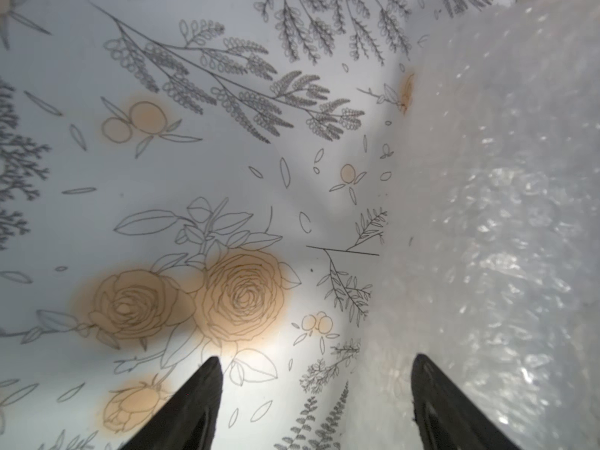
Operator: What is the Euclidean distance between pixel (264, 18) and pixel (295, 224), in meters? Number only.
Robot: 0.084
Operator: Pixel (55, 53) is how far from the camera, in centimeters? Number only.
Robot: 8.5
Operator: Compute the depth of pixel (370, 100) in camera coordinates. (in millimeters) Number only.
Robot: 132
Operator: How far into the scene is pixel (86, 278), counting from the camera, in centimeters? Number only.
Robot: 9.5
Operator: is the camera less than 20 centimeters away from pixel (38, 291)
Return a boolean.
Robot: true
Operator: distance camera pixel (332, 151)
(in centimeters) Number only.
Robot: 12.7
